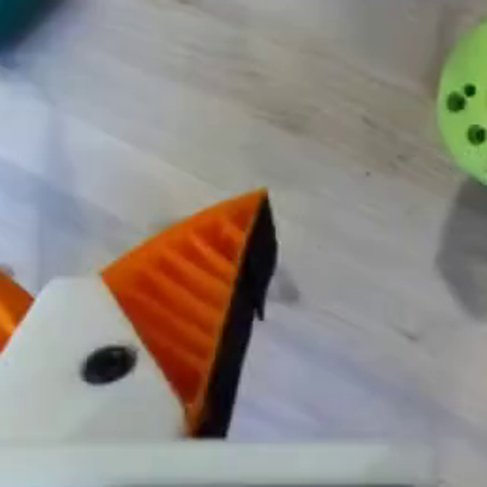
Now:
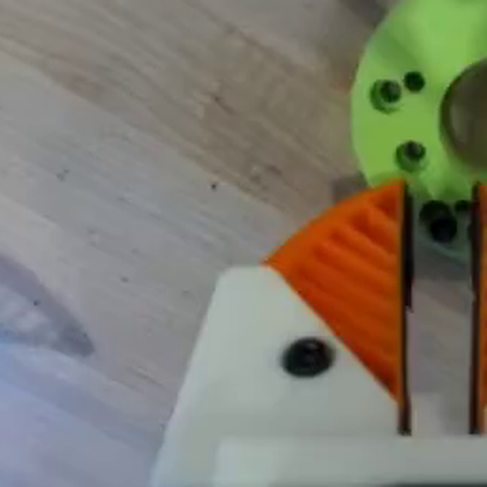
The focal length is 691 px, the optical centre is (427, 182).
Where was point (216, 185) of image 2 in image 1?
[368, 173]
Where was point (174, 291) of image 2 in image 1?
[350, 247]
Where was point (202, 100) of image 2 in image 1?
[358, 123]
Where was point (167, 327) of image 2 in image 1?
[347, 272]
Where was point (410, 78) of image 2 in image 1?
[467, 87]
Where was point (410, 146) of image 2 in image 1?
[474, 128]
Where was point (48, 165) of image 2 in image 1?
[275, 179]
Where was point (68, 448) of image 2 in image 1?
[292, 369]
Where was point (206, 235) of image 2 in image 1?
[366, 206]
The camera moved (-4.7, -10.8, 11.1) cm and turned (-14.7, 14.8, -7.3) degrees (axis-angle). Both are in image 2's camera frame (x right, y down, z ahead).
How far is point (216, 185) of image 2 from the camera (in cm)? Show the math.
Same point in image 1: (368, 173)
Lens distortion: small
Corrected for the turn = (368, 173) rotated by (14.7, -14.8, 7.3) degrees = (187, -36)
Parallax in y = -36 - 185 = -221 px
Pixels from centre = -36 - 182 = -218 px
Depth = (focal length * move down - pixels from centre * move ahead) / parallax = (691 * (-10.8) - (-218) * 11.1) / (-221) = (-7462.8 - (-2419.8)) / (-221) = -5043 / (-221) = 22.8 cm
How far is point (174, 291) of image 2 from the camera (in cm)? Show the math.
Same point in image 1: (350, 247)
Lens distortion: small
Corrected for the turn = (350, 247) rotated by (14.7, -14.8, 7.3) degrees = (160, 43)
Parallax in y = 43 - 291 = -248 px
Pixels from centre = 43 - 182 = -139 px
Depth = (focal length * move down - pixels from centre * move ahead) / parallax = (691 * (-10.8) - (-139) * 11.1) / (-248) = (-7462.8 - (-1542.9)) / (-248) = -5919.9 / (-248) = 23.9 cm
